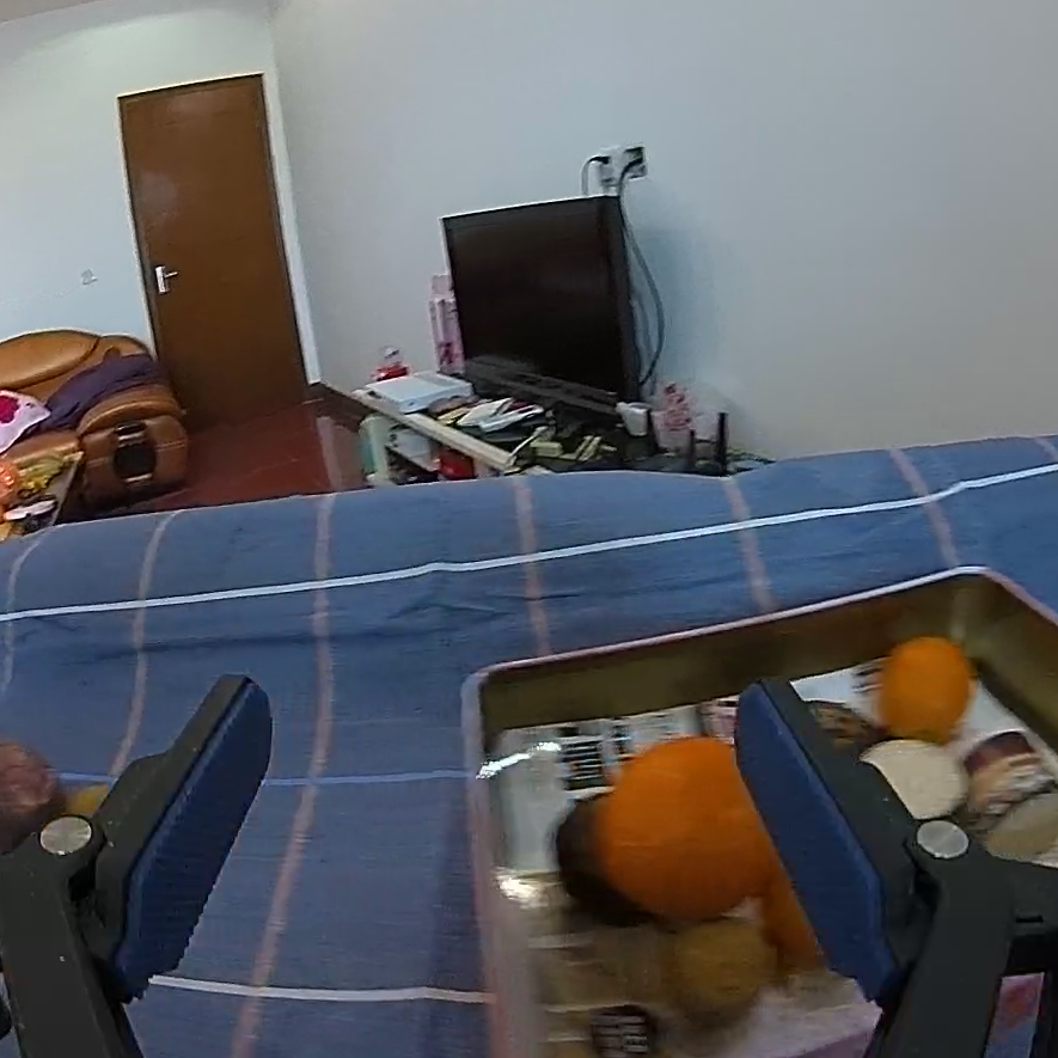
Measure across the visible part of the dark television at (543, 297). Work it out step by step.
Actual span: about 42.7 cm
Endpoints: (530, 204), (555, 378)
Span in the image = sqrt((555 - 530)^2 + (378 - 204)^2) = 176 px
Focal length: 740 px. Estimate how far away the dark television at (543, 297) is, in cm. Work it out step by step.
Depth = focal length * actual span / span in the image = 740 * 42.7 / 176 = 179.5 cm
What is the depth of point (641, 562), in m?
0.292
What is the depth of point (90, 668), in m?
0.299
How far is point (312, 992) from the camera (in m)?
0.162
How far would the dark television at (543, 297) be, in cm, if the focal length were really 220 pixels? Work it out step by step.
Depth = focal length * actual span / span in the image = 220 * 42.7 / 176 = 53.4 cm
